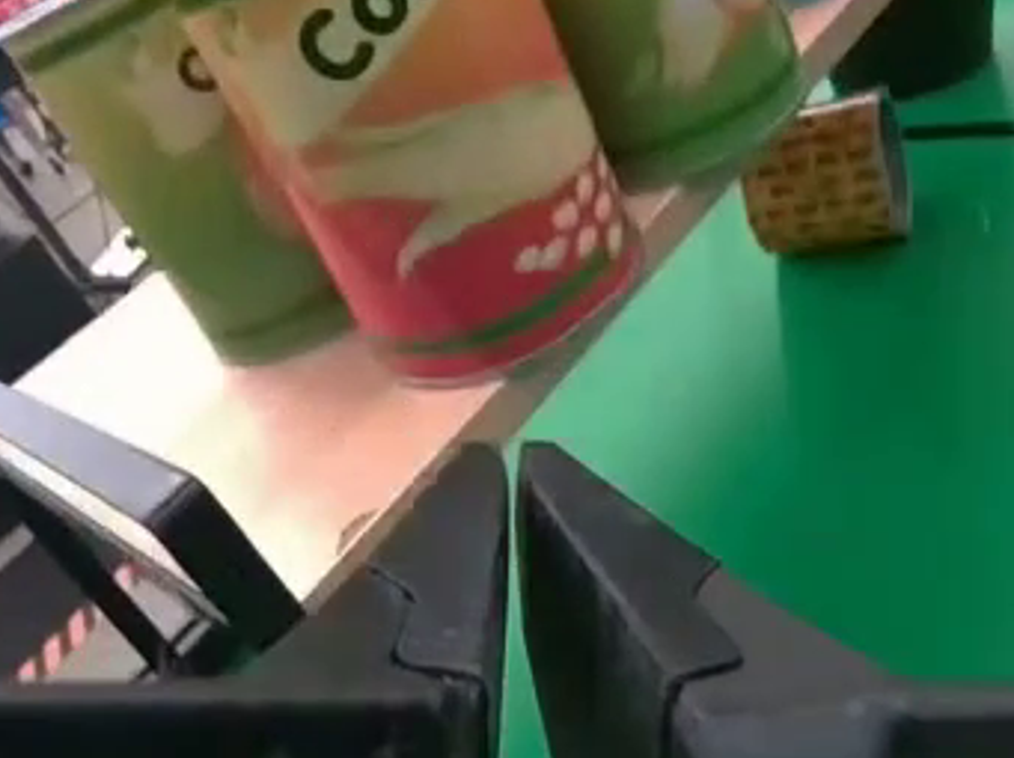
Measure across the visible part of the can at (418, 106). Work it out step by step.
True size ≈ 5.6 cm
Opposite edges: (278, 177), (555, 39)
Apparent size = √((555 − 278)² + (177 − 39)²) = 309 px
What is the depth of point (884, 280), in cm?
39.0
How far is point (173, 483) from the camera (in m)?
0.143
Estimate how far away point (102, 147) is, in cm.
21.9
